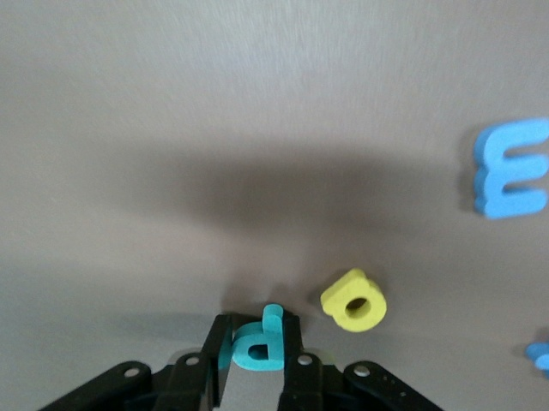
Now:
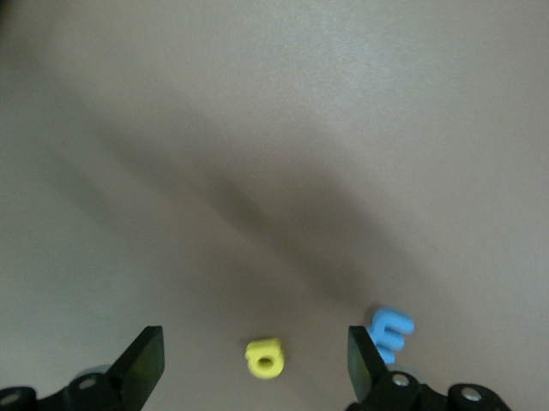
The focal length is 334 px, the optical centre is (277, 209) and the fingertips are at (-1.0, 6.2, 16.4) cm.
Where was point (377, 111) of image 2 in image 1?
out of view
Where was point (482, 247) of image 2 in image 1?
out of view
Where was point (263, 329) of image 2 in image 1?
[328, 264]
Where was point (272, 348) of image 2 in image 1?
[354, 282]
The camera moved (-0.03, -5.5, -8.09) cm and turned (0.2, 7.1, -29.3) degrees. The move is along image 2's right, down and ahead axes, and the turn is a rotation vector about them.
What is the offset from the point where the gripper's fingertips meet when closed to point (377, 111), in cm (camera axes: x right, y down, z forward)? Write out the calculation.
Match in image 1: out of view, so can't triangulate
Depth: about 18.5 cm
Right of the camera = (x - centre x) * depth / focal length = (377 - 277) * 18.5 / 334 = 5.5 cm
Down from the camera = (y - centre y) * depth / focal length = (111 - 209) * 18.5 / 334 = -5.4 cm
From the fingertips = (right, down, depth) - fingertips = (5.5, -5.4, 18.5) - (-1.0, 6.2, 16.4) = (6.5, -11.6, 2.1) cm
Between the fingers? no
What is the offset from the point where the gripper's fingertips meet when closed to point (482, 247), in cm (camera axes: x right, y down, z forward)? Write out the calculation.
Match in image 1: out of view, so can't triangulate
Depth: about 20.0 cm
Right of the camera: about 12.5 cm
Down from the camera: about 2.3 cm
From the fingertips = (right, down, depth) - fingertips = (12.5, 2.3, 20.0) - (-1.0, 6.2, 16.4) = (13.5, -3.9, 3.6) cm
Between the fingers? no
